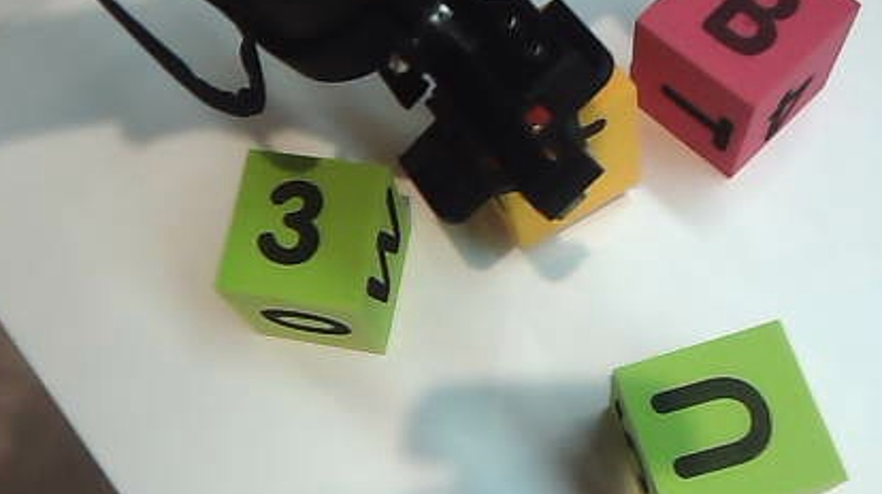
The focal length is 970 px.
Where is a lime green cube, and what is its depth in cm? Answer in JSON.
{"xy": [314, 260], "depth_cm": 31.4}
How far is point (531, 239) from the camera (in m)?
0.350
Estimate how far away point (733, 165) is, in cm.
34.6
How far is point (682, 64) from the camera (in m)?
0.321
